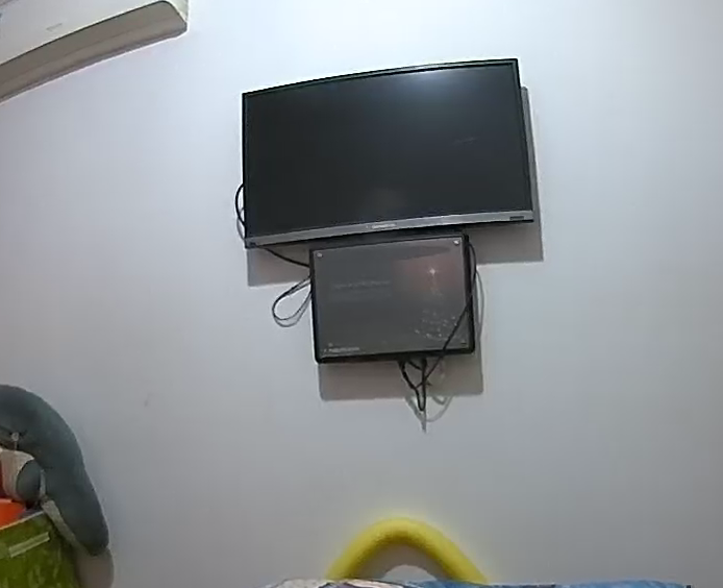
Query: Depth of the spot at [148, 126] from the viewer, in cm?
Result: I'd say 184.7 centimetres.
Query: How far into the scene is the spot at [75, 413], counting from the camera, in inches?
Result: 70.8 inches from the camera.
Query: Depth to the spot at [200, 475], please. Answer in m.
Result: Its depth is about 1.701 metres.
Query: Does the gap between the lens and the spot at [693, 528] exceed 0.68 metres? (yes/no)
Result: yes
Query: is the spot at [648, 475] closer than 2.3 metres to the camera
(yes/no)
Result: yes
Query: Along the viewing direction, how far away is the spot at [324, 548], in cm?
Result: The spot at [324, 548] sits about 161.2 centimetres away.
